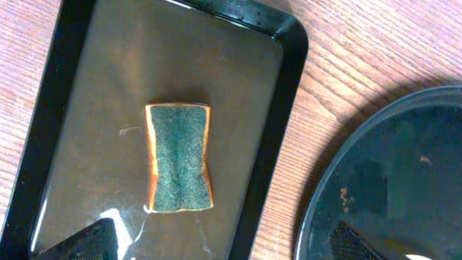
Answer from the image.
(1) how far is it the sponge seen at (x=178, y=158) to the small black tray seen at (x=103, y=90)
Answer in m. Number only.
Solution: 0.087
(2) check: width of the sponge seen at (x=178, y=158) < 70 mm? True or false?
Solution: true
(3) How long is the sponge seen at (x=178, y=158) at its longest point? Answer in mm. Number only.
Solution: 93
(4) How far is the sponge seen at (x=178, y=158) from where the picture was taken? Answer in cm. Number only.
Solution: 22.3
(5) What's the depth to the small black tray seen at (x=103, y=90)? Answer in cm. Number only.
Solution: 22.5
